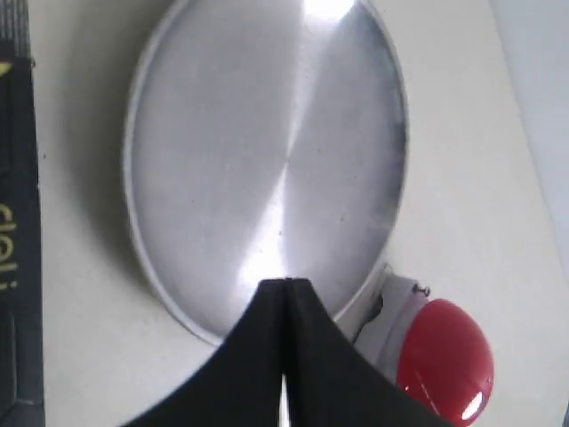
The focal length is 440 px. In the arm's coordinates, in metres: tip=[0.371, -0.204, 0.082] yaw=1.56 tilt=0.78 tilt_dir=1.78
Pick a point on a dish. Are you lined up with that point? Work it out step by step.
Dish: pixel (267, 151)
Going straight down, the gripper lands at: (148, 242)
Error right in the image ≈ 0.077 m
Error up in the image ≈ 0.030 m
Image right, in the arm's axes = (cos(yaw), sin(yaw)) = (cos(1.56), sin(1.56)) = (0.011, 1.000)
Image up, in the arm's axes = (-sin(yaw), cos(yaw)) = (-1.000, 0.011)
Move = error right × image right + error up × image up = 0.077 × (0.011, 1.000) + 0.030 × (-1.000, 0.011) = (-0.029, 0.077) m
New position = tip + move = (0.371, -0.204) + (-0.029, 0.077) = (0.342, -0.127) m
Length of the move = √((-0.029)² + 0.077²) = 0.082 m
Lined up (within 0.02 m)? 0.082 ≥ 0.02, so no
